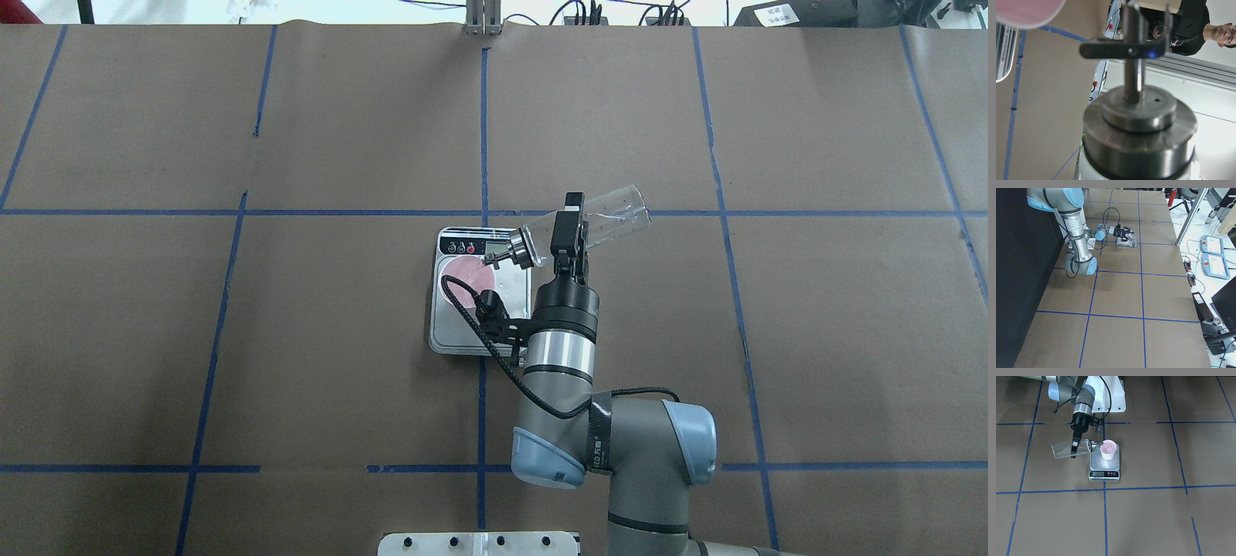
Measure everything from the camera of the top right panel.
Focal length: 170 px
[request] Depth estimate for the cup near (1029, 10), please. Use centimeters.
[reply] 7.8
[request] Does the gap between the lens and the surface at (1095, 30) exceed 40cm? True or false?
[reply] True
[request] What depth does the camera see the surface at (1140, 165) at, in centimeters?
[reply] 10.9
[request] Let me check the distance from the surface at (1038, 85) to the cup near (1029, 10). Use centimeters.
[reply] 24.9
